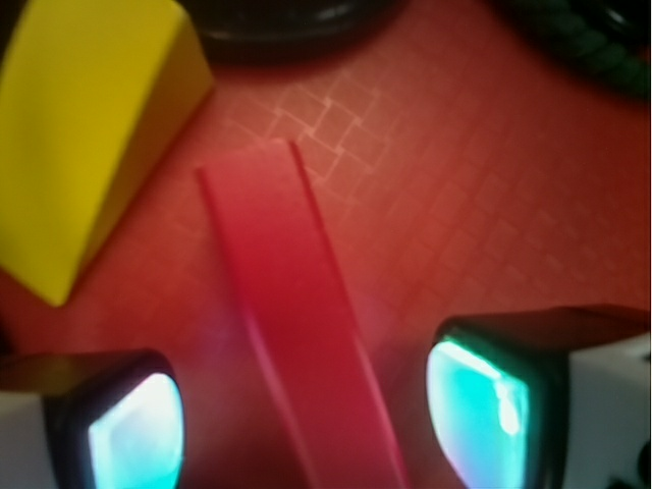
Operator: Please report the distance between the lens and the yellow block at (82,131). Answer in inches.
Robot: 2.4 inches.
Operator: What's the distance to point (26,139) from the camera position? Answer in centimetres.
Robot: 6.1 centimetres.
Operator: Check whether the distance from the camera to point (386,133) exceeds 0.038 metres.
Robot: Yes.
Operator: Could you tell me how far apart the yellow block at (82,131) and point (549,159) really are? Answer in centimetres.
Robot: 10.7 centimetres.
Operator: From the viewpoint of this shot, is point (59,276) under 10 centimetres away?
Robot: Yes.
